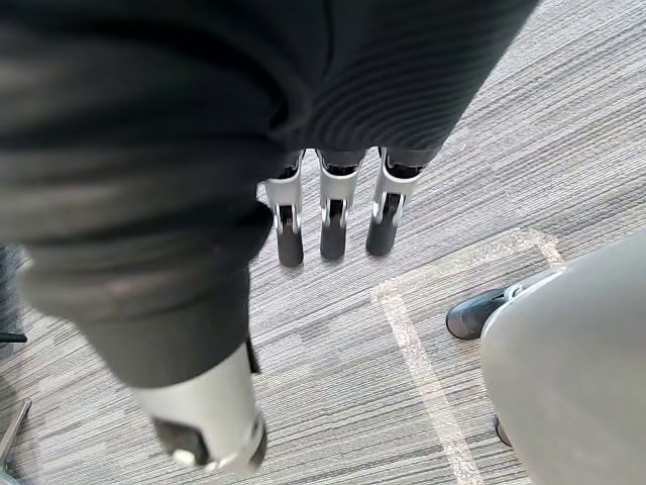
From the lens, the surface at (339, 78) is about 5.3 cm away.
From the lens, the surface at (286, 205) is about 14.5 cm away.
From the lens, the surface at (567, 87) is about 49.7 cm away.
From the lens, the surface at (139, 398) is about 6.2 cm away.
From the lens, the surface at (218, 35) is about 3.8 cm away.
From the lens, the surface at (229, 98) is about 4.3 cm away.
